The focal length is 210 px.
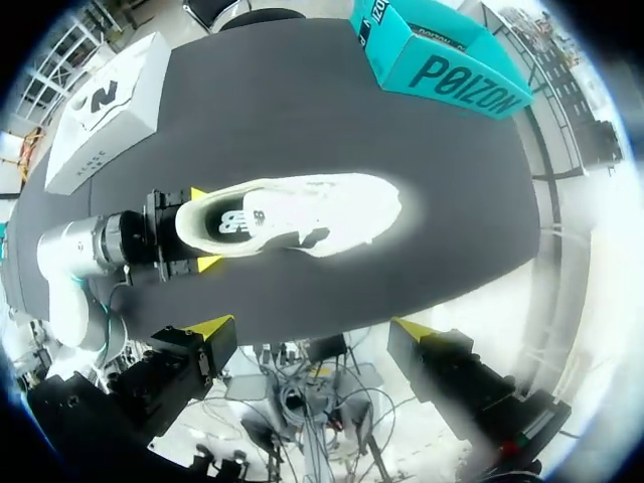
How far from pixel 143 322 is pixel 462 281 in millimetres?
636

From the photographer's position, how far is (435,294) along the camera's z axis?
1.109 ft

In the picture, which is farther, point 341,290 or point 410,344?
point 341,290

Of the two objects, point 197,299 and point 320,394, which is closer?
point 197,299

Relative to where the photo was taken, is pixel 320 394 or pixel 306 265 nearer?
pixel 306 265

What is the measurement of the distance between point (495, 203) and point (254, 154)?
51.0 centimetres

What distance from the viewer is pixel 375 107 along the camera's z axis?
1.039ft

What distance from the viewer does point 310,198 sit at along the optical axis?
22.9cm

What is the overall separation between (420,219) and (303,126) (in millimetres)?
249

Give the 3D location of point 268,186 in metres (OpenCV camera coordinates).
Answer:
(-0.052, -0.064, 0.229)

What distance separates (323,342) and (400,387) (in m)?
0.754

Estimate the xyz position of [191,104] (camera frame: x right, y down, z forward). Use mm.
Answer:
(-236, -268, 291)

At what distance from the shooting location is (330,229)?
251 mm

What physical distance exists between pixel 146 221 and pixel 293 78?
0.347 metres

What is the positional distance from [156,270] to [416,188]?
474mm

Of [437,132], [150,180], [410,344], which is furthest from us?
[437,132]

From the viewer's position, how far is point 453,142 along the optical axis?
331 millimetres

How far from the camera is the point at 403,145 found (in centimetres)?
32.2

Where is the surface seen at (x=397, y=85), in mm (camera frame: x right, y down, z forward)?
(156, -298, 294)

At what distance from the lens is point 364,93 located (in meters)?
0.314

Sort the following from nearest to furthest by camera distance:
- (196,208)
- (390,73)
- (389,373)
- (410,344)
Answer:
(410,344) → (196,208) → (390,73) → (389,373)

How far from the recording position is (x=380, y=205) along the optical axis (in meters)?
0.256

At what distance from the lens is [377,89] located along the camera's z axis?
12.44 inches
